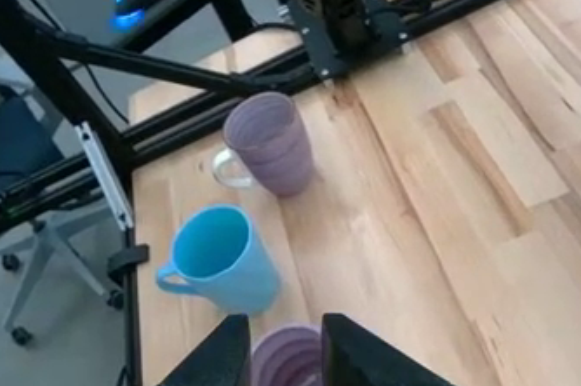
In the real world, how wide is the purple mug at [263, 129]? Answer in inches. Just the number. 3.8
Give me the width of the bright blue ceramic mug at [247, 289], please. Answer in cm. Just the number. 11.3
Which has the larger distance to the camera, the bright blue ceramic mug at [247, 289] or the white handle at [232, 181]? white handle
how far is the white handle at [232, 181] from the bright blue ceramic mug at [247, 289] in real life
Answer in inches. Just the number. 6.1
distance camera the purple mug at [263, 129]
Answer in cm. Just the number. 63.6
